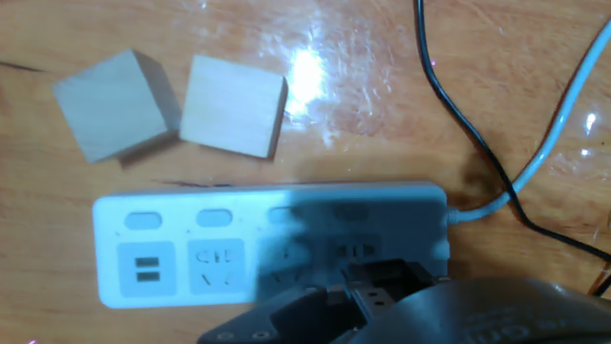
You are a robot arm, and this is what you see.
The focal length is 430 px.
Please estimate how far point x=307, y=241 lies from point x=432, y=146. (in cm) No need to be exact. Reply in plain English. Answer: The actual distance between point x=307, y=241 and point x=432, y=146 is close to 11 cm.
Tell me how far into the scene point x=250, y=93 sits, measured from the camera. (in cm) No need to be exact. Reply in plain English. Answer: From where the picture was taken, point x=250, y=93 is about 24 cm away.
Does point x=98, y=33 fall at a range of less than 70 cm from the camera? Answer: Yes
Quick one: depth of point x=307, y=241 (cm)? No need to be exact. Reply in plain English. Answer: The depth of point x=307, y=241 is 26 cm.
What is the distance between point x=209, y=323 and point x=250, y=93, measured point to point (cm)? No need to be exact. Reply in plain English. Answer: The estimated distance from point x=250, y=93 to point x=209, y=323 is 16 cm.
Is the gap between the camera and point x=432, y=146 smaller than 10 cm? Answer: No
